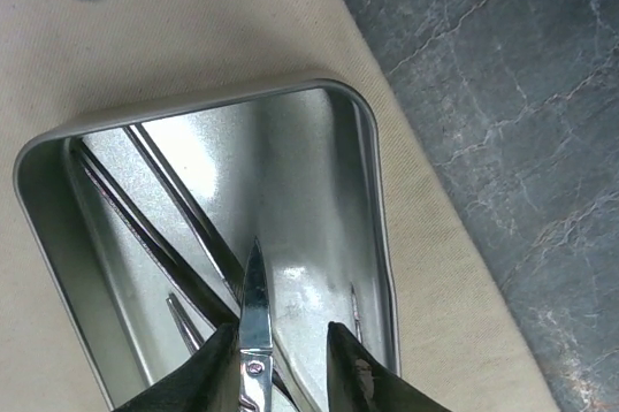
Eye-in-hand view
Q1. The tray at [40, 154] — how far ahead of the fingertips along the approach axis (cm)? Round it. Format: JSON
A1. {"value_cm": 3}

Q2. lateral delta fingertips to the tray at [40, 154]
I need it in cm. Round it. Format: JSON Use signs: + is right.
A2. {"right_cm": -6}

